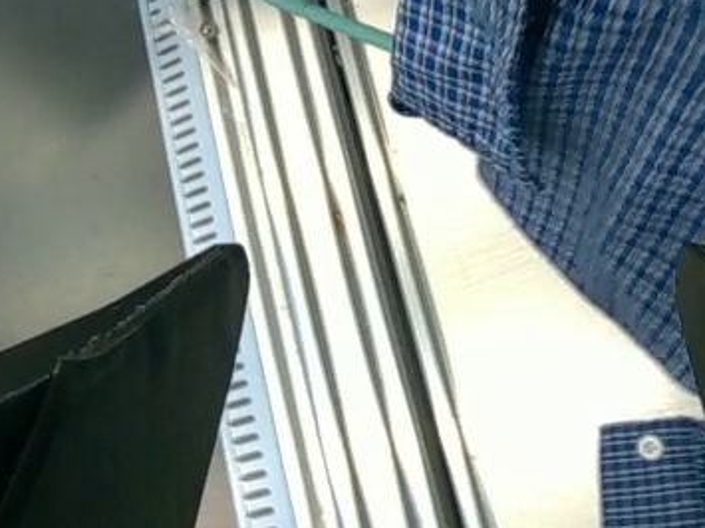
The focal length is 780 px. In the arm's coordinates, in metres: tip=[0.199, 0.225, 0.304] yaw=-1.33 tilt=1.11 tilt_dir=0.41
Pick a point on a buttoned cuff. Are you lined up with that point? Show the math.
Buttoned cuff: pixel (664, 497)
Where the gripper would land if it went straight down: (637, 301)
Gap right in the picture ≈ 0.011 m
Gap up in the picture ≈ -0.098 m
Picture right, in the arm's axes = (cos(yaw), sin(yaw)) = (cos(-1.33), sin(-1.33)) = (0.238, -0.971)
Picture up, in the arm's axes = (-sin(yaw), cos(yaw)) = (0.971, 0.238)
Move = gap right × picture right + gap up × picture up = 0.011 × (0.238, -0.971) + (-0.098) × (0.971, 0.238) = (-0.093, -0.034) m
Goal = tip + move = (0.199, 0.225) + (-0.093, -0.034) = (0.106, 0.191) m
Length of the move = √((-0.093)² + (-0.034)²) = 0.099 m
Lined up (within 0.02 m)? 0.099 ≥ 0.02, so no
